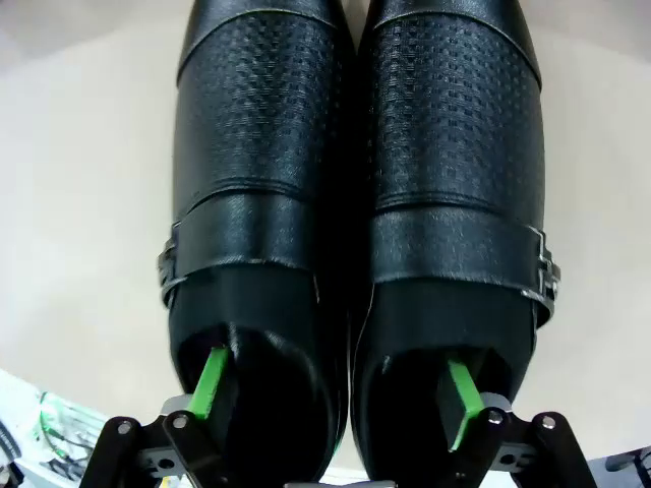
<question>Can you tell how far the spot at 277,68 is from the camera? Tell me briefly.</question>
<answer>From where the picture was taken, the spot at 277,68 is about 11.8 cm away.</answer>
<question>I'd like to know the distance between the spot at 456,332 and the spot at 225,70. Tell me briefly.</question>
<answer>The straight-line distance between the spot at 456,332 and the spot at 225,70 is 11.9 cm.</answer>
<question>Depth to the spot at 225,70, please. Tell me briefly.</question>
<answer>Relative to the camera, the spot at 225,70 sits at a depth of 11.9 cm.</answer>
